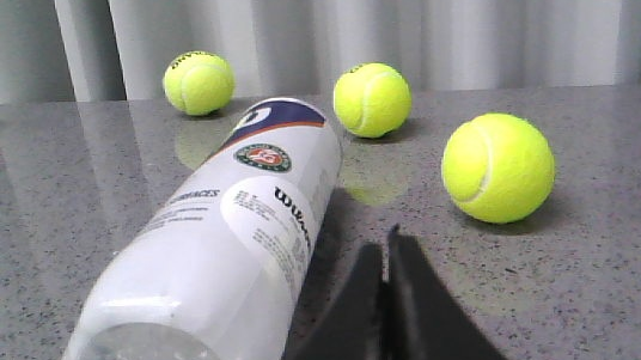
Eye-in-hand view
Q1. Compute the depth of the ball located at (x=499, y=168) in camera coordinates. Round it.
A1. 33 cm.

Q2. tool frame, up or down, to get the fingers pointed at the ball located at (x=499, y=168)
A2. Down.

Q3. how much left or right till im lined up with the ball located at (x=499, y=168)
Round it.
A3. Right: 6 cm.

